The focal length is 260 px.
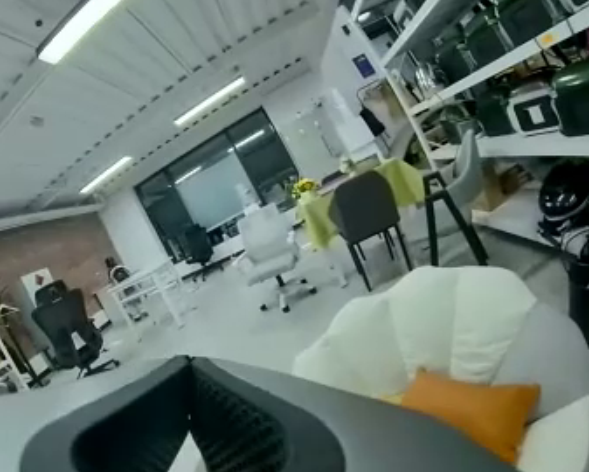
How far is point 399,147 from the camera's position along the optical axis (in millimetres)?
4332

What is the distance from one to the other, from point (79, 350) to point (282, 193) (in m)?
3.59

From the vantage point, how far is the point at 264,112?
13.826 ft

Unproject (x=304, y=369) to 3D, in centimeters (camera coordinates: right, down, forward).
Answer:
(5.6, 45.9, 90.2)

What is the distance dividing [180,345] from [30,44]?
2.98 meters

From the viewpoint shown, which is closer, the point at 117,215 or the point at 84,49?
the point at 84,49

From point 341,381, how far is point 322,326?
3.215ft

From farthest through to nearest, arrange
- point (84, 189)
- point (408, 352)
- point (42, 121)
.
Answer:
point (84, 189)
point (42, 121)
point (408, 352)

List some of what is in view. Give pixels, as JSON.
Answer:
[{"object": "pillow", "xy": [469, 411]}, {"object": "seat", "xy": [441, 319]}]

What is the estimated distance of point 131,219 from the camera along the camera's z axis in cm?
383.5

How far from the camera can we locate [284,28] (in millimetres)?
2948

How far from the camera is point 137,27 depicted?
66.38 inches

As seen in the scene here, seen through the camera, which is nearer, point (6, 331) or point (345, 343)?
point (345, 343)

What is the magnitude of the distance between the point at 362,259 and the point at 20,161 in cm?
415.4

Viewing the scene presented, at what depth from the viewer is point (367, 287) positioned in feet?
6.55

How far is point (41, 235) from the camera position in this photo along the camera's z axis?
3256mm

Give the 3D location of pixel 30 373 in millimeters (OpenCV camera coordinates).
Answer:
(-3099, 1850, 2008)

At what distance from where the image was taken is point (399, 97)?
197.3cm
